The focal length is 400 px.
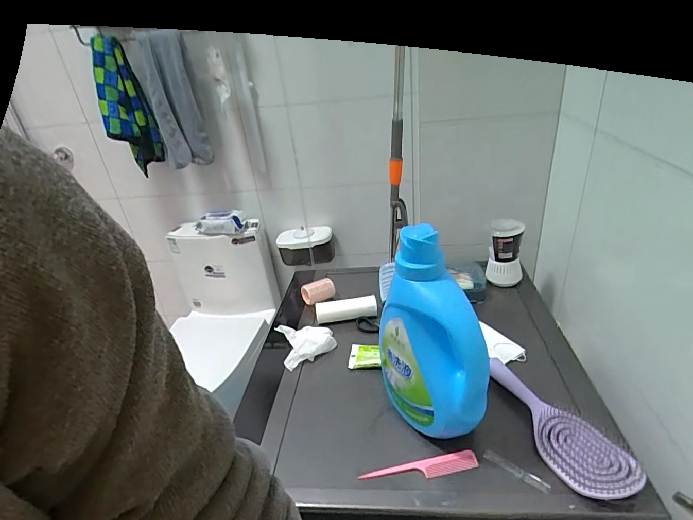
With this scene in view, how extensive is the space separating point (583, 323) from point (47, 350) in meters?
0.926

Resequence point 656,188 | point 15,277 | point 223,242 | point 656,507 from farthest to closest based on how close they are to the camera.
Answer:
point 223,242 > point 656,188 > point 656,507 > point 15,277

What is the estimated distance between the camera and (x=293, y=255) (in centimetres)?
147.0

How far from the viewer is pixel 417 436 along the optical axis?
54.5cm

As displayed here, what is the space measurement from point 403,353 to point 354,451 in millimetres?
162

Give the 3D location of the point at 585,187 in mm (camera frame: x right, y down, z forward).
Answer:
(456, -138, 755)

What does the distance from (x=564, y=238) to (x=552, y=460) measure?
50.5 cm

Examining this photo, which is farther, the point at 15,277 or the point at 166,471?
the point at 166,471

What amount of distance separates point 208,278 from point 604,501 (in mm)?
1331

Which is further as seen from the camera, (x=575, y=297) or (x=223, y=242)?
(x=223, y=242)

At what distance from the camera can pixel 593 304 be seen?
825 mm

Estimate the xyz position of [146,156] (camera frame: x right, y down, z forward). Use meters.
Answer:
(-0.659, -0.343, 1.307)

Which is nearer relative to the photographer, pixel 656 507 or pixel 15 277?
pixel 15 277

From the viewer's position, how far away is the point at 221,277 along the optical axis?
1466 mm

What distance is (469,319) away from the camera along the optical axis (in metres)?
0.452

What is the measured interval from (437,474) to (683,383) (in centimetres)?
59.7

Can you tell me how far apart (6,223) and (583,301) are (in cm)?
93.3

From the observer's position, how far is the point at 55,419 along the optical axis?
15.3 cm

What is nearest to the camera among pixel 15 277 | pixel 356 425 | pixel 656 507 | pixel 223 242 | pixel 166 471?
pixel 15 277

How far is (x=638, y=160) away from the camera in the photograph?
2.413 feet

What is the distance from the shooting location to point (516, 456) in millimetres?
505

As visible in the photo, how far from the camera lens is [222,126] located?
50.35 inches

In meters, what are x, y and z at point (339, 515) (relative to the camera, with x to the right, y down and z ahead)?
(-0.009, 0.302, 0.468)
